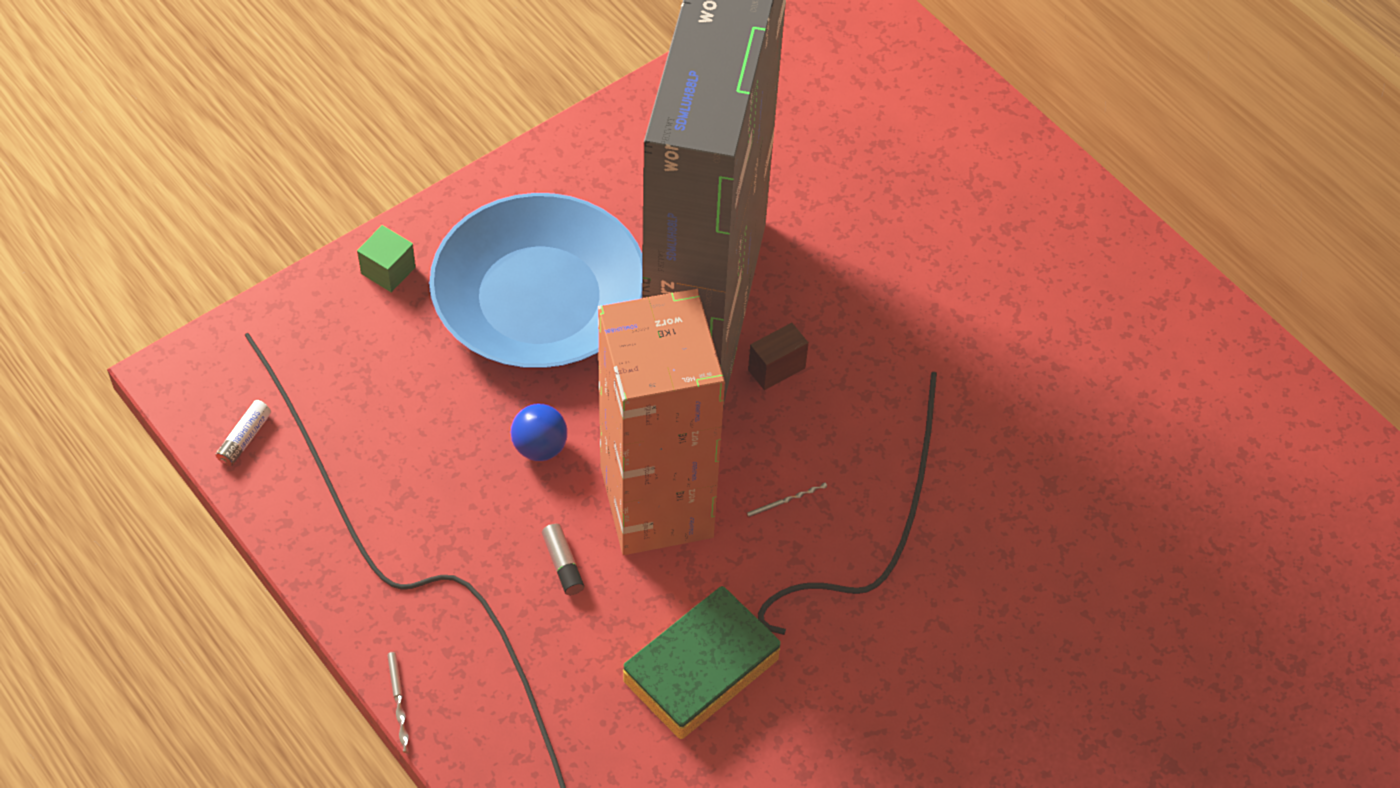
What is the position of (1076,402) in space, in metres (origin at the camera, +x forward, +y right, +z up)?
(1.564, 0.273, -0.006)

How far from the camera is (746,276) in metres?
1.544

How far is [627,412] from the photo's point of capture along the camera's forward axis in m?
1.332

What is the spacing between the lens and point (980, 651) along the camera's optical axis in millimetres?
1450

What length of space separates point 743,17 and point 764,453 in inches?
13.33

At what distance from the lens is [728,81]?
130.6 cm

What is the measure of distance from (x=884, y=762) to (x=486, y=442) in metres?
0.363

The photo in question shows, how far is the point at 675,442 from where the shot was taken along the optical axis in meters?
1.375

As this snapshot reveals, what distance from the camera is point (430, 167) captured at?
2.542 meters

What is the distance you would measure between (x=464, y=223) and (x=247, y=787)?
2.508 feet

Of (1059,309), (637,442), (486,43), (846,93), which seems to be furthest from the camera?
(486,43)

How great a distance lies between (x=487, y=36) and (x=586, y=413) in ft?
3.987

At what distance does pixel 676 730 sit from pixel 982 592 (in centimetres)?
23.6

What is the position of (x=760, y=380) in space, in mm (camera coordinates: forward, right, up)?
(1558, 44, 10)

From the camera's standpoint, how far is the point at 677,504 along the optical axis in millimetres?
1441

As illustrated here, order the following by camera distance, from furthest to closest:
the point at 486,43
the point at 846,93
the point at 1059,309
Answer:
the point at 486,43 > the point at 846,93 > the point at 1059,309

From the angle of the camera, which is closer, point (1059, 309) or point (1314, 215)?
point (1314, 215)

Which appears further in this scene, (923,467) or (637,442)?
(923,467)

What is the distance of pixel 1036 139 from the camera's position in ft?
5.576

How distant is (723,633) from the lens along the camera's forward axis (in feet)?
4.672

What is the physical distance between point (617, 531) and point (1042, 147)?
0.483 metres

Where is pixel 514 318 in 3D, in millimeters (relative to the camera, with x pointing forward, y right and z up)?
(1584, -136, 55)
